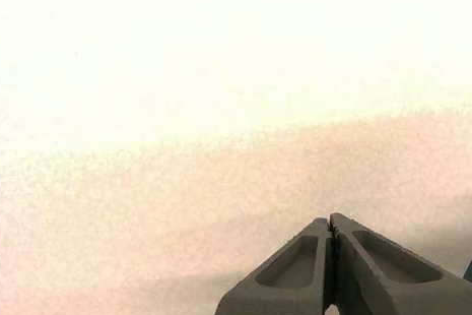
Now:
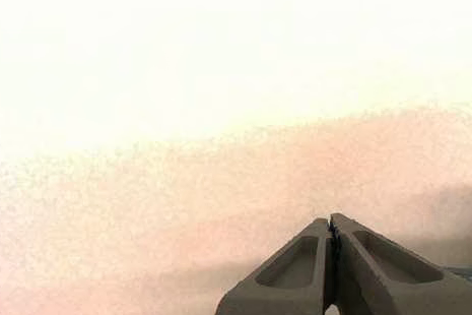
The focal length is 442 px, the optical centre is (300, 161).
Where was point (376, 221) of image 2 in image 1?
[413, 222]
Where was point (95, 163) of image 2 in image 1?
[120, 159]
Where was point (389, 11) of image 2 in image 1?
[428, 3]
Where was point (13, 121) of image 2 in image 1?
[36, 115]
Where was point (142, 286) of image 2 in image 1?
[167, 288]
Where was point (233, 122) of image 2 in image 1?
[264, 118]
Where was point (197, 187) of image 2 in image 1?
[225, 185]
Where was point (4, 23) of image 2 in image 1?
[28, 14]
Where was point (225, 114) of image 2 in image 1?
[256, 109]
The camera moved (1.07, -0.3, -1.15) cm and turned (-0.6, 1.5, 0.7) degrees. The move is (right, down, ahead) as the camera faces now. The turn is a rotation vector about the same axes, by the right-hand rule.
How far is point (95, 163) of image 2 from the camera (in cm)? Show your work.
Match in image 1: (120, 159)
Lens distortion: small
Corrected for the turn = (120, 159) rotated by (0.6, -1.5, -0.7) degrees = (106, 157)
Shift in x = 106 - 95 = 11 px
Pixels from centre = 106 - 300 = -194 px
Depth = (focal length × move right - pixels from centre × move ahead) / shift = (442 × 1.07 - (-194) × (-1.15)) / 11 = (472.94 - 223.1) / 11 = 249.84 / 11 = 22.7 cm
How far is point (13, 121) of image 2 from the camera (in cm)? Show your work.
Match in image 1: (36, 115)
Lens distortion: small
Corrected for the turn = (36, 115) rotated by (0.6, -1.5, -0.7) degrees = (19, 113)
Shift in y = 113 - 121 = -8 px, too small to triangulate
Depth by eye ≈ 22.6 cm
